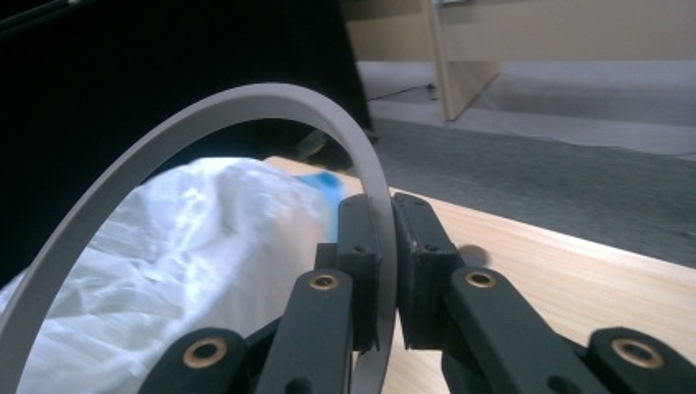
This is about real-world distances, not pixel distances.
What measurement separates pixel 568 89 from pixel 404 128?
0.839m

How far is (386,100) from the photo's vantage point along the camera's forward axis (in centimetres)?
230.9

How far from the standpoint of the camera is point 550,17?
1306 mm

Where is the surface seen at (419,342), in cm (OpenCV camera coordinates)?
(1.7, 3.4, 8.3)

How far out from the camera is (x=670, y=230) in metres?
1.080

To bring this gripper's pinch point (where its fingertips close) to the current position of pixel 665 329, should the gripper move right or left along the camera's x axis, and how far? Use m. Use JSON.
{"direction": "right", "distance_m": 0.290}

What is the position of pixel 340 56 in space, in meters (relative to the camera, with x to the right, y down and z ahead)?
(-0.029, -0.598, 1.517)

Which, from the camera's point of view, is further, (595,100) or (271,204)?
(595,100)

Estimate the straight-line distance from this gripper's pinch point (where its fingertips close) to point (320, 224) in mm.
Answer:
163

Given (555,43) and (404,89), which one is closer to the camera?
(555,43)

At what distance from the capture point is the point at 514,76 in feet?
6.714

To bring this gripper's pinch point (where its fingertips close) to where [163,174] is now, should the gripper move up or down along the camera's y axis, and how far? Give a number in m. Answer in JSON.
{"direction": "up", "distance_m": 0.027}

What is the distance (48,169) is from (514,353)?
1.182 metres

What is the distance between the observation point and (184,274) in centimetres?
28.1

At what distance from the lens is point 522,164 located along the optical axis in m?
1.484

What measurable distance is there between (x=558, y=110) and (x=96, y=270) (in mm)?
1907

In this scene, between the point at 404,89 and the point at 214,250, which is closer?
the point at 214,250

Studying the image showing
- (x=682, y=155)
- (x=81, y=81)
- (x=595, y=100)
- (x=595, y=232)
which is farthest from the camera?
(x=595, y=100)

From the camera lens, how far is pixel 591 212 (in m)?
1.211

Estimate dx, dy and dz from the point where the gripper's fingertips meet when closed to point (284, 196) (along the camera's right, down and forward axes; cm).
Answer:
(-5.7, -0.7, 16.1)

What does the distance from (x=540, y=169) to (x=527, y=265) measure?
116.5cm

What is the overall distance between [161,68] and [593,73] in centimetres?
200.4

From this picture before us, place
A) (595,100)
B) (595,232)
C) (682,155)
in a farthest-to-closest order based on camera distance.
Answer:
(595,100) → (682,155) → (595,232)

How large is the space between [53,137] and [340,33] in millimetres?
1055

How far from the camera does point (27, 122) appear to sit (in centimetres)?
86.5

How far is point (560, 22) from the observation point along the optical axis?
4.263 feet

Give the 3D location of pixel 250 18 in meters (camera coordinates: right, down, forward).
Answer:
(-0.348, -0.639, 1.272)
